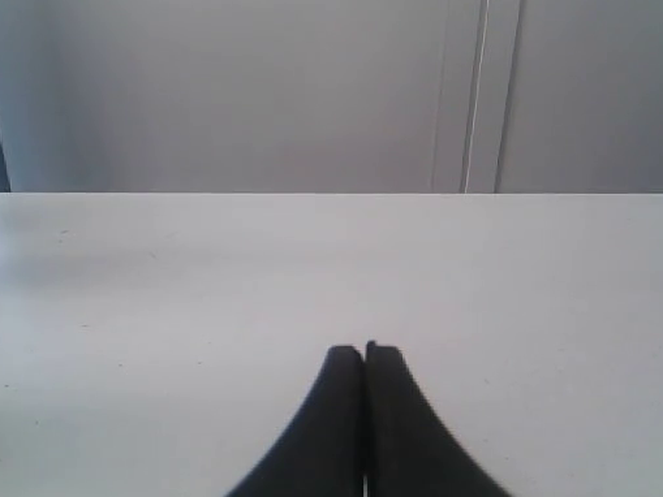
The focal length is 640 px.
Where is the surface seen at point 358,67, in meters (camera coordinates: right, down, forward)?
(0.045, -0.299, 1.044)

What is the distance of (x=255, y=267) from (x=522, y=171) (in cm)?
73.5

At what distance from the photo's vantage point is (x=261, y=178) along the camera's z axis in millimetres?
1118

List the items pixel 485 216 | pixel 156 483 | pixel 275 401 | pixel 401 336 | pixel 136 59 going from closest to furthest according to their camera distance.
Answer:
pixel 156 483
pixel 275 401
pixel 401 336
pixel 485 216
pixel 136 59

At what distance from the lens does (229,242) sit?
61.6cm

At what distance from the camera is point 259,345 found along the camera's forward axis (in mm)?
457

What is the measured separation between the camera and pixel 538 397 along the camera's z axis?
1.357 ft

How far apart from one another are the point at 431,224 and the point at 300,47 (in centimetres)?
49.0

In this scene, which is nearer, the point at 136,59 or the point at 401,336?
the point at 401,336

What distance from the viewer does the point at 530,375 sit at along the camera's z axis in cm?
43.4

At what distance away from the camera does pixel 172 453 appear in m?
0.36

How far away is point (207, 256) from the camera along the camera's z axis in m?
0.58

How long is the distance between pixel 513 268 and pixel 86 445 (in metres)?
0.38

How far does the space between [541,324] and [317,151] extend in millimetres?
676

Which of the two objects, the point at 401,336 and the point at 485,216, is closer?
the point at 401,336

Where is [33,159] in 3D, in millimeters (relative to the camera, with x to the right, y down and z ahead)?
(-490, -148, 1077)

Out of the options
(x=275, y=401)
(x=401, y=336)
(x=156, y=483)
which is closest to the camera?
(x=156, y=483)

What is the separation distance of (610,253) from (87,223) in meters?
0.51

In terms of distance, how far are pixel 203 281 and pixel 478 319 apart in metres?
0.23

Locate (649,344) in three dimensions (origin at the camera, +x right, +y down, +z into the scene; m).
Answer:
(0.235, 0.071, 0.473)

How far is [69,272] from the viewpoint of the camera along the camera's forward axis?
1.810 ft

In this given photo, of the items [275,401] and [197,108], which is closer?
[275,401]

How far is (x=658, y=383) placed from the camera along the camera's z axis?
1.412 ft
